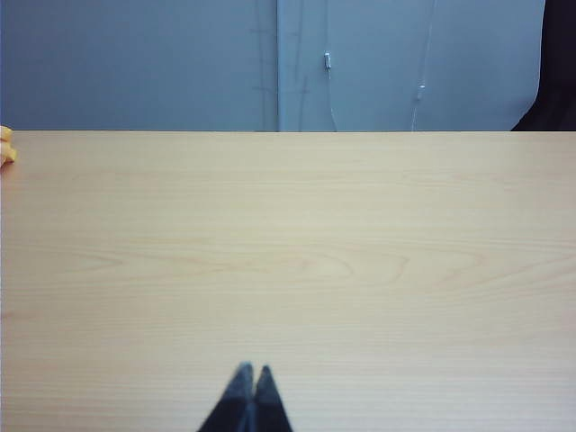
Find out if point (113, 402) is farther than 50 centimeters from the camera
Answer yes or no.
No.
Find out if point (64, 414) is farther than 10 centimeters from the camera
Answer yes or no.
Yes.
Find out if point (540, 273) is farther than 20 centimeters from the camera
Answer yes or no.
Yes.
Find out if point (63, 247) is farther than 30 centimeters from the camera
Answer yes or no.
Yes.
